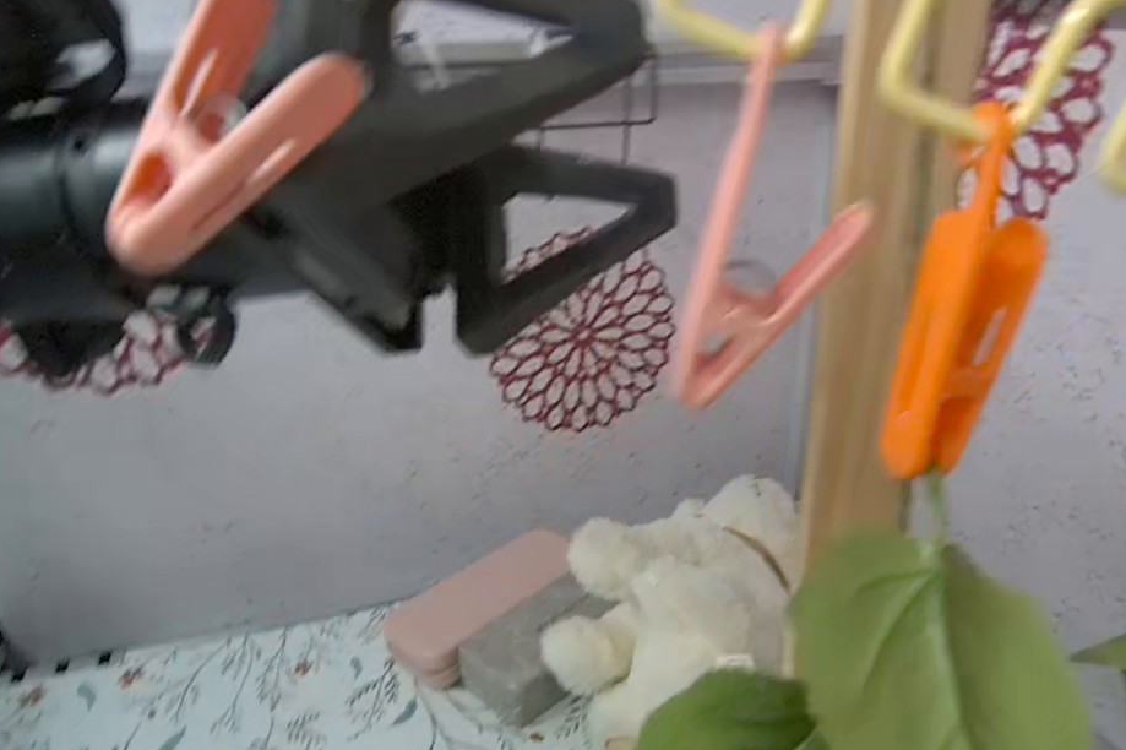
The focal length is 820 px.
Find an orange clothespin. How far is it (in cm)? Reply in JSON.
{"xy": [982, 260], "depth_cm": 17.7}
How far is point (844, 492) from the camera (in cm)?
37.6
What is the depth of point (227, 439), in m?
0.653
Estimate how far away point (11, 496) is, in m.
0.619
